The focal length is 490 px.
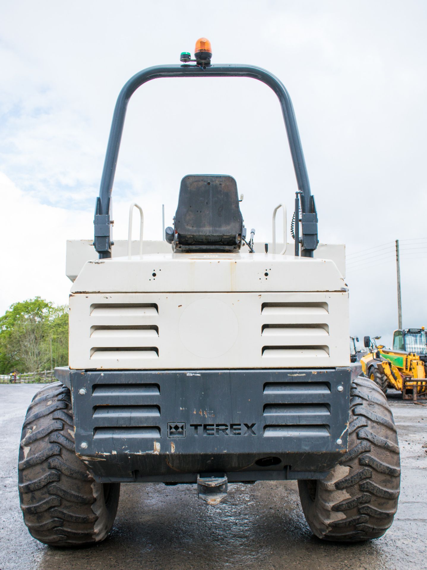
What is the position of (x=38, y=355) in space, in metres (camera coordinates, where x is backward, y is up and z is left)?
(-56.44, -8.15, 20.18)

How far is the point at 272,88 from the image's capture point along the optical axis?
3.93 meters

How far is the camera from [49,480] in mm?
3014

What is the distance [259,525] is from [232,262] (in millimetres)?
2422

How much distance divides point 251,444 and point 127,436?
0.68 meters

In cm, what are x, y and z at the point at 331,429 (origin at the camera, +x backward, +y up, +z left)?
(-273, -80, -66)

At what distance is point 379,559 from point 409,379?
11915 mm

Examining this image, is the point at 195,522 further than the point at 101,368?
Yes

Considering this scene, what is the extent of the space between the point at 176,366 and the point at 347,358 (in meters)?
0.96

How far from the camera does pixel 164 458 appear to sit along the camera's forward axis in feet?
8.98

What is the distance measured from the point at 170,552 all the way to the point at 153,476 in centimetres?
89

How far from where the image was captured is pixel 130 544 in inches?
140

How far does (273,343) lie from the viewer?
8.89 ft

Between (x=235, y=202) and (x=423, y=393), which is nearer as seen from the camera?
(x=235, y=202)

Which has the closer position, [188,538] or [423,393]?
[188,538]

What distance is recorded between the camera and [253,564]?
10.4 ft

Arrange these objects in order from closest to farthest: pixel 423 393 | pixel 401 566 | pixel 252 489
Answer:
1. pixel 401 566
2. pixel 252 489
3. pixel 423 393

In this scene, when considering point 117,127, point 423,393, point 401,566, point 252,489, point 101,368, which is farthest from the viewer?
point 423,393

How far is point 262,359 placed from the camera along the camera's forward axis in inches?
106

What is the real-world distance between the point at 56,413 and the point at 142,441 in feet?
2.65

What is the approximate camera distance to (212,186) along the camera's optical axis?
3.79 meters

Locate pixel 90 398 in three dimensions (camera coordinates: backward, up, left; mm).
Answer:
(-2684, -623, 672)

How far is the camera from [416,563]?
3.24 meters
